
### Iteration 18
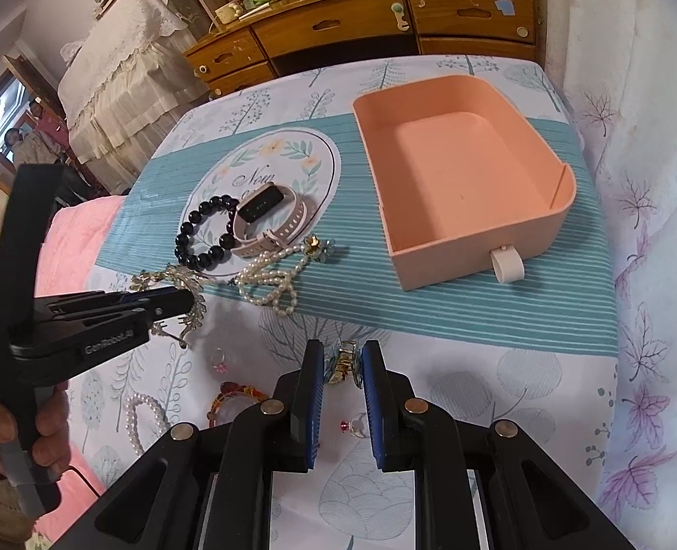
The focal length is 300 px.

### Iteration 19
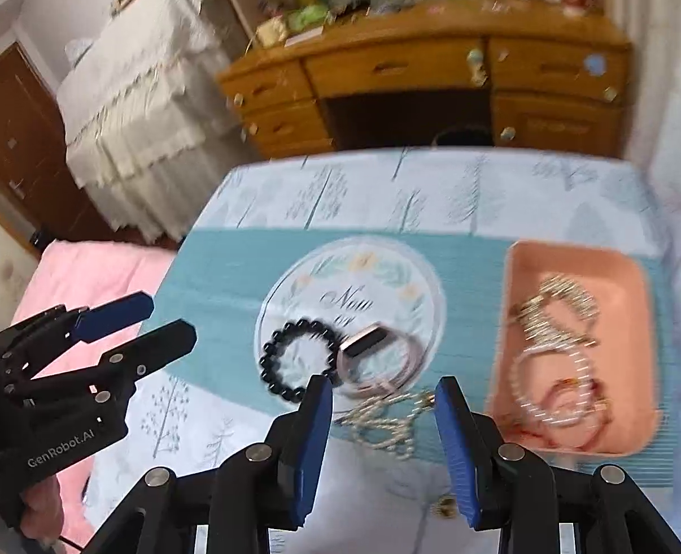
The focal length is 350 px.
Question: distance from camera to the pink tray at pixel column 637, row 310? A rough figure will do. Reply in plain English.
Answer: It's 8 inches away.

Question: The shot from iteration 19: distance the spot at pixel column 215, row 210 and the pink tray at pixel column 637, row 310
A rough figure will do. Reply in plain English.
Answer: Estimated: 24 inches.

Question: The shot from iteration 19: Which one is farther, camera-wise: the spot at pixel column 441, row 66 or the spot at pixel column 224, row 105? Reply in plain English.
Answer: I'd go with the spot at pixel column 224, row 105.

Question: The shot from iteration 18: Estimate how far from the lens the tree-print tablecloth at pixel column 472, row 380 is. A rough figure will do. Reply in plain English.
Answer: Roughly 6 inches from the viewpoint.

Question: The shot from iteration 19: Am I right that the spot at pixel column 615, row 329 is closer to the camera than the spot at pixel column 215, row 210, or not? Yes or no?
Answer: Yes.

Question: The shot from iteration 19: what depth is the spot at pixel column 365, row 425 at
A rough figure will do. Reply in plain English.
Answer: I'd estimate 11 inches.

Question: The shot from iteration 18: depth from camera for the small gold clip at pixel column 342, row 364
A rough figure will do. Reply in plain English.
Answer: It's 7 inches away.

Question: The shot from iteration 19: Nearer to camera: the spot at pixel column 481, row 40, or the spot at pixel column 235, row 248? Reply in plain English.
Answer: It looks like the spot at pixel column 235, row 248 is nearer.

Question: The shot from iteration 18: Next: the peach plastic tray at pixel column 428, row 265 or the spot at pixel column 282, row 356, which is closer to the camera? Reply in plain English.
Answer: Going with the peach plastic tray at pixel column 428, row 265.

